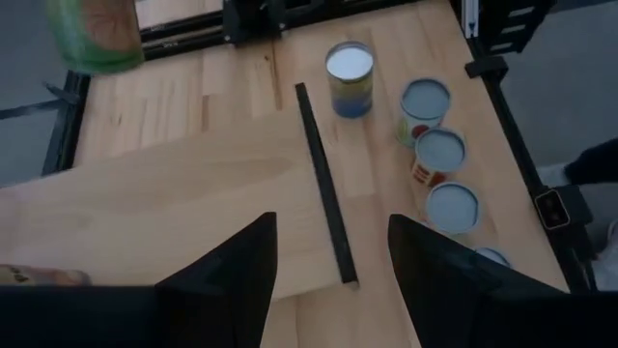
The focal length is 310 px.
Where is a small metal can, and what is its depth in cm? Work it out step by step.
Location: (440, 145)
Edges: (426, 185), (449, 129)
Span in pixels = √((449 − 426)² + (185 − 129)²) = 61 px
Physical span ≈ 8.0 cm
Distance = focal length × physical span / span in pixels = 310 × 8.0 / 61 = 40.7 cm
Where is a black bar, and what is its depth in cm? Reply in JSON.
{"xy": [319, 155], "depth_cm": 29.0}
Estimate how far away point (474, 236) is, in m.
0.413
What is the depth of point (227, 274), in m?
0.064
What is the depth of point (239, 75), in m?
0.581
